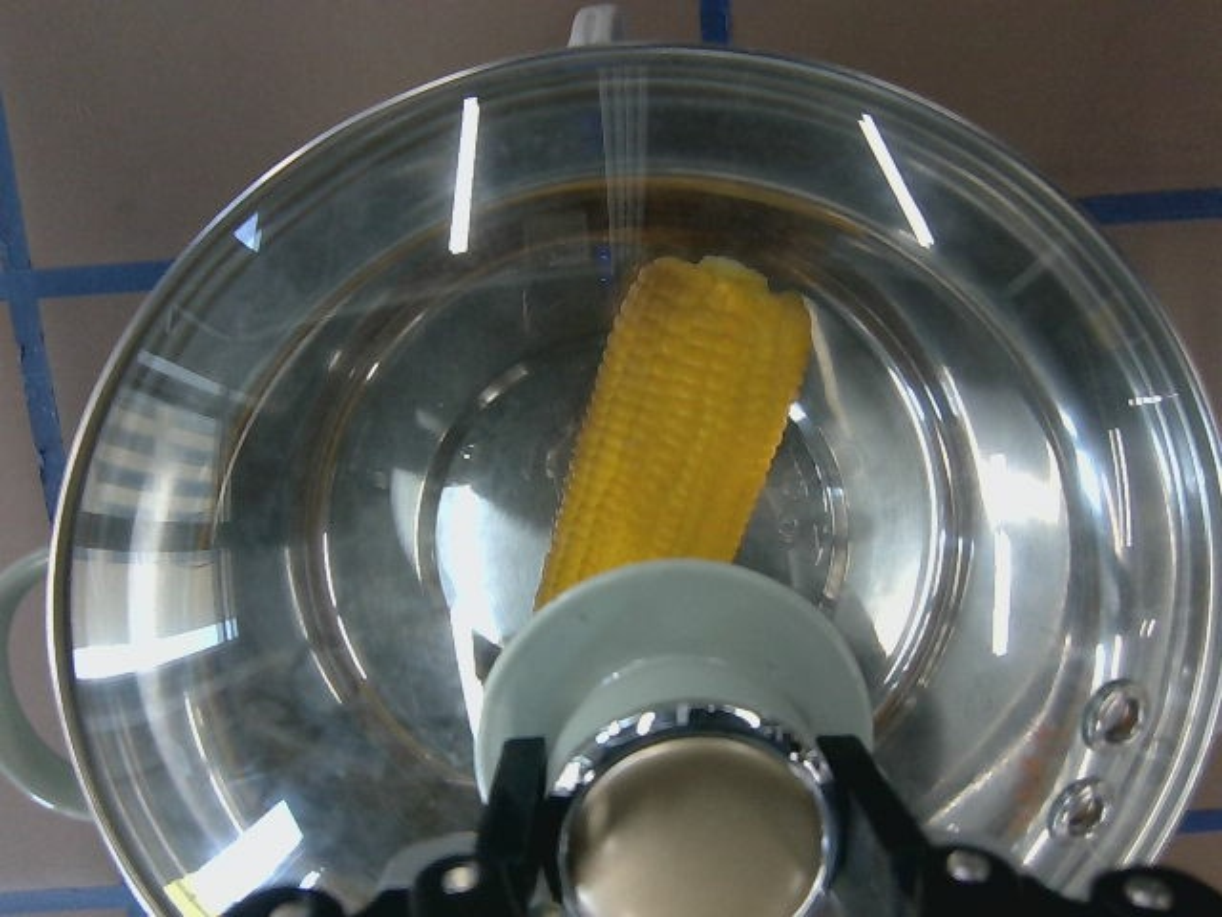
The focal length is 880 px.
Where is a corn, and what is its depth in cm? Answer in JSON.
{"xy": [701, 371], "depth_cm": 21.2}
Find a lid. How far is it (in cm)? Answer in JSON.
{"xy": [312, 495], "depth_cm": 22.8}
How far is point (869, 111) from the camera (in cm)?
16.9
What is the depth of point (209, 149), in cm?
28.9
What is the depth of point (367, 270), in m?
0.178
